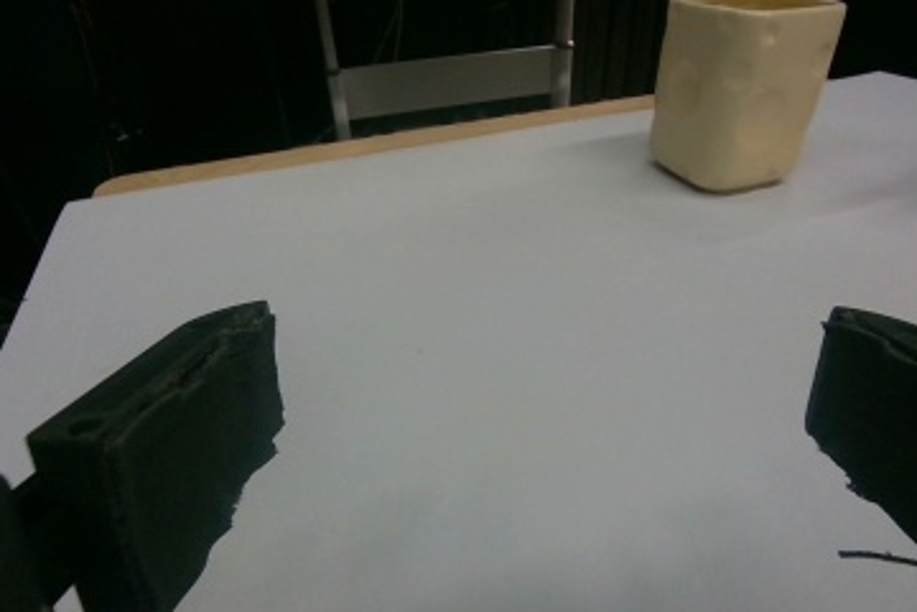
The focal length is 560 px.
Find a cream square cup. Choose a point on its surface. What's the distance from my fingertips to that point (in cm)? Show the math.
Where the fingertips would meet: at (538, 343), depth ≈ 11.4 cm
Cream square cup: at (747, 49), depth ≈ 31.3 cm
Ahead = object depth - fingertip depth = 31.3 - 11.4 = 19.9 cm
Right of the fingertips ≈ 13.6 cm
Down from the fingertips ≈ -15.4 cm
Distance = sqrt(ahead^2 + right^2 + down^2) = sqrt(19.9^2 + 13.6^2 + (-15.4)^2) = 28.6 cm
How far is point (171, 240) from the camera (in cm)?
33.3
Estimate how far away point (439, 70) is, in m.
1.721
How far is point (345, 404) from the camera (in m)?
0.221
